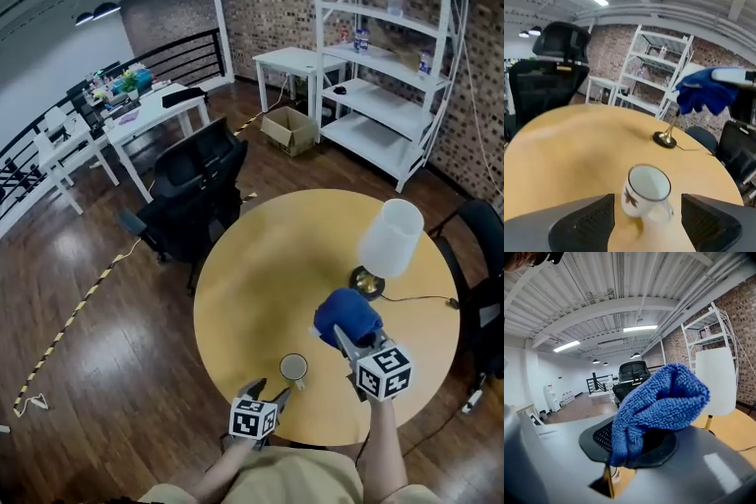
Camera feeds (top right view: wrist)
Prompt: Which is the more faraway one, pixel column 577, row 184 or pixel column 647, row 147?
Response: pixel column 647, row 147

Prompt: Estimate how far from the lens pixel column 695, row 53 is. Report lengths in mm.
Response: 1759

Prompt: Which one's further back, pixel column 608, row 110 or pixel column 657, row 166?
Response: pixel column 608, row 110

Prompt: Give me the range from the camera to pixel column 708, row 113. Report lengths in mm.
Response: 1876

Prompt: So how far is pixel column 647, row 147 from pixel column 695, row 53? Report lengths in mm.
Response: 2363

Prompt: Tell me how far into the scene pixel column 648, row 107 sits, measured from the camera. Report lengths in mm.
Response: 1903

